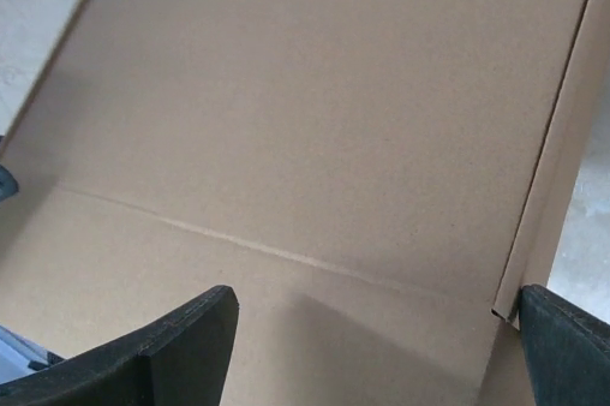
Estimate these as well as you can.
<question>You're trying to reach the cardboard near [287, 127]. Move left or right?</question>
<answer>I'm going with left.</answer>
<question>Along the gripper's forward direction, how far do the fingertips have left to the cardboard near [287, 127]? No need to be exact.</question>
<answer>6 cm in the pointing direction.</answer>
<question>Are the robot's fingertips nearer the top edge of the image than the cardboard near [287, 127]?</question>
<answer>No.</answer>
